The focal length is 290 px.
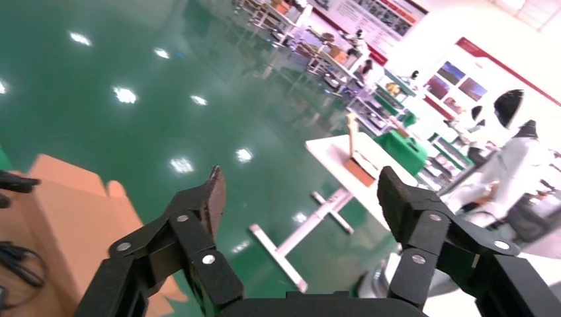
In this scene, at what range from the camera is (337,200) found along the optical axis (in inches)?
61.40

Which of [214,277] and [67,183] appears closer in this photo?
[214,277]

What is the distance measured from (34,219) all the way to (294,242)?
4.593ft

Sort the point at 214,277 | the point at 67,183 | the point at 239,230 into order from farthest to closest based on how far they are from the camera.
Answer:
the point at 239,230 → the point at 67,183 → the point at 214,277

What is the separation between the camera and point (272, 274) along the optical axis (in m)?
1.521

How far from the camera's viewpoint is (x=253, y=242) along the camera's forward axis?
5.339 ft

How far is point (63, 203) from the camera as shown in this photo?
450mm

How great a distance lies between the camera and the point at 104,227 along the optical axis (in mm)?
491

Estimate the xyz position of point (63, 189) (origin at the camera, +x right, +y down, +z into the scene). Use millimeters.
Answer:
(-358, 46, 467)

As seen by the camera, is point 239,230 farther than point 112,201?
Yes

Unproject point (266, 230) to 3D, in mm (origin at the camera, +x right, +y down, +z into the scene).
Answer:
(-95, 423, 1764)

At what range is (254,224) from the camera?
68.92 inches

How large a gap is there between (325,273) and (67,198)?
1.616m

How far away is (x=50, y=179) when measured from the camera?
46.1cm

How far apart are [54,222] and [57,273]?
0.072m

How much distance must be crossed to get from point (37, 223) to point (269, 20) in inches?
254.96

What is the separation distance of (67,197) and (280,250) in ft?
4.359

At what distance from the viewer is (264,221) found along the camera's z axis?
1828 mm

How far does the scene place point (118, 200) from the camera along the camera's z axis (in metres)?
0.569

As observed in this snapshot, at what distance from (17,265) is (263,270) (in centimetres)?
122.7

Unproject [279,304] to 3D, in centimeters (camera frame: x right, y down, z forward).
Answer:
(-0.1, 3.4, 6.8)

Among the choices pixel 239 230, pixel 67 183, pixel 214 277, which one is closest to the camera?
pixel 214 277
